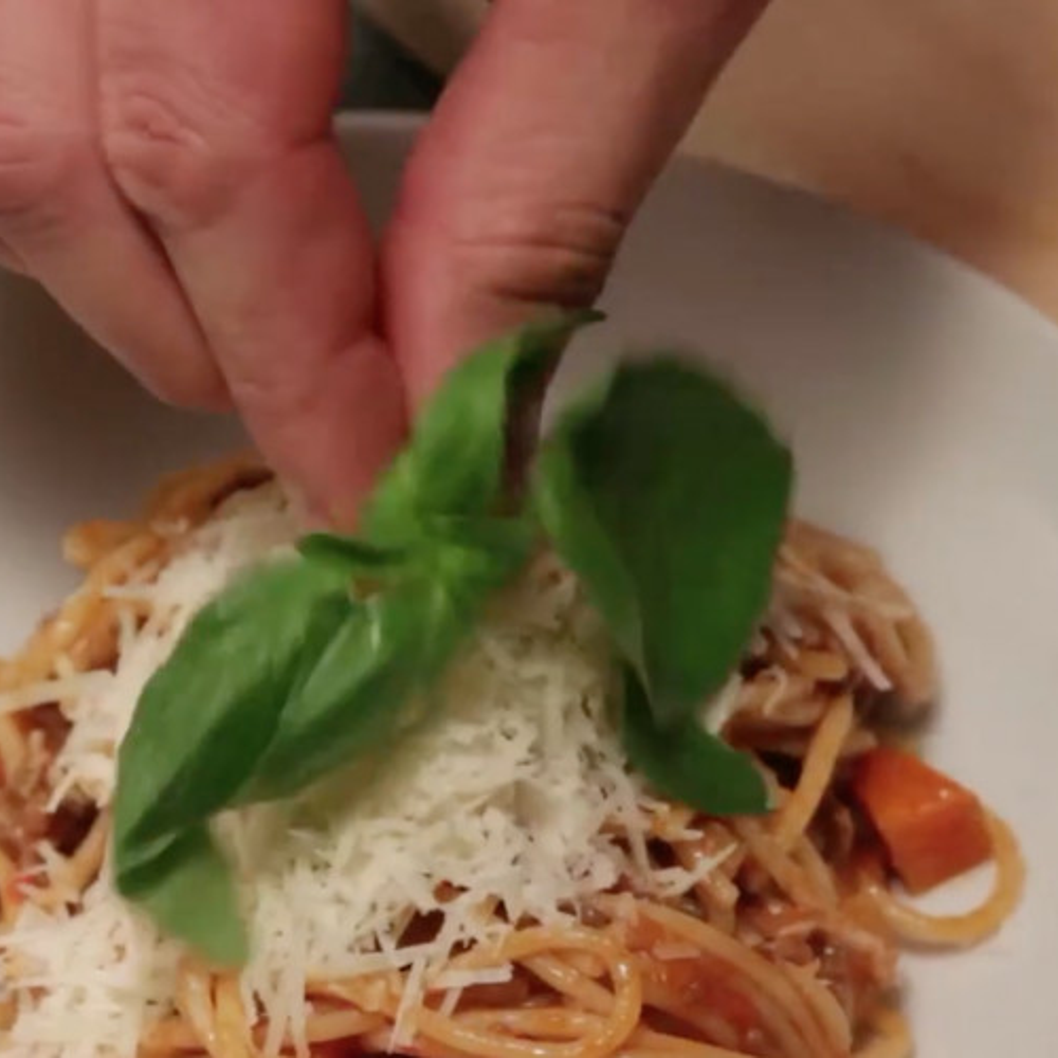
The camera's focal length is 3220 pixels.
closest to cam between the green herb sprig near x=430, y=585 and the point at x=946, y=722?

the green herb sprig near x=430, y=585

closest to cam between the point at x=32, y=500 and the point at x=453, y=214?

the point at x=453, y=214

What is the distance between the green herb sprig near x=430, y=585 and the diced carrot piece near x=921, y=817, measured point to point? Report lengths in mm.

82 millimeters

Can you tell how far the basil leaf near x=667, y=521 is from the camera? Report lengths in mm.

348 millimeters

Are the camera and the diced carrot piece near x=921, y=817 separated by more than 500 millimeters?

no

